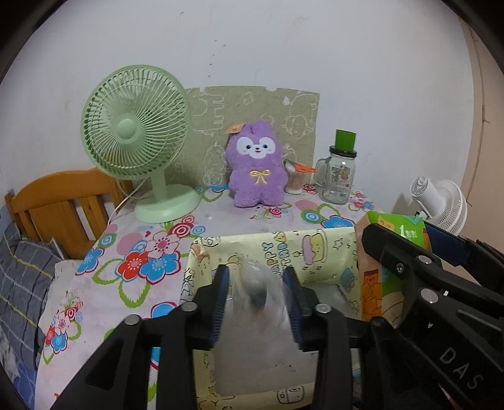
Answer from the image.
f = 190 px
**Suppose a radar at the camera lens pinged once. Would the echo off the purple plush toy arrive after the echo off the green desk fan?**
yes

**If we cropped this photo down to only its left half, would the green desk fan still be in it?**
yes

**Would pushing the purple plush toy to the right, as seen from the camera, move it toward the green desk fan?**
no

